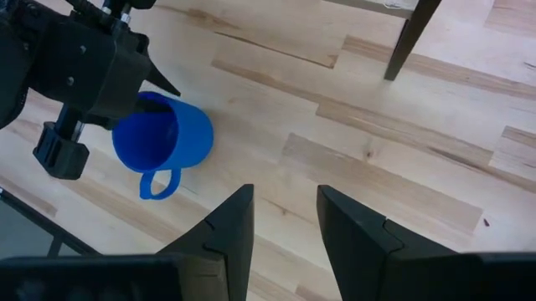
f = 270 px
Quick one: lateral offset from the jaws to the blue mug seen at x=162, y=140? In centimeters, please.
Left by 15.2 cm.
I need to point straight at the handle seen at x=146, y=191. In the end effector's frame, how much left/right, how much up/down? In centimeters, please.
Left by 14.3 cm / down by 9.4 cm.
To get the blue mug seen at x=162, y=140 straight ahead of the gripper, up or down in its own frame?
Down.
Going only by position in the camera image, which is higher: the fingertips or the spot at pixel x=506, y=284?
The fingertips.
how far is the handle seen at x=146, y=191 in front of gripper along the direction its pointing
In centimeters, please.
16.8 cm.
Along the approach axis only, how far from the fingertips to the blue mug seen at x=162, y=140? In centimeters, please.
25.5 cm.
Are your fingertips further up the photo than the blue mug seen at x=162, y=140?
No.
